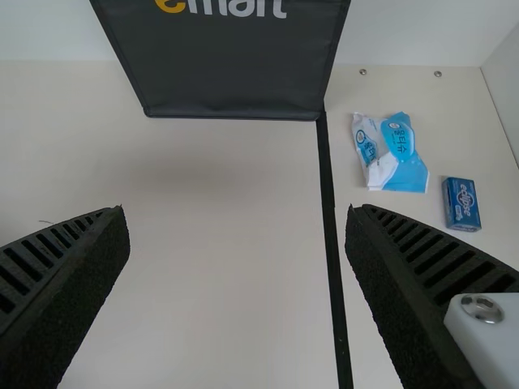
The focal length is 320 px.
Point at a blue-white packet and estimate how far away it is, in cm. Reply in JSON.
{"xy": [393, 166], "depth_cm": 44.5}
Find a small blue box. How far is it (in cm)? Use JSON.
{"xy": [460, 198], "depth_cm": 45.9}
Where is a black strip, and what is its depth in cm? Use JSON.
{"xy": [325, 161], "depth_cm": 50.3}
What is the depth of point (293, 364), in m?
0.381
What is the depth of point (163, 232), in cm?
44.7
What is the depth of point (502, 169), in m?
0.506
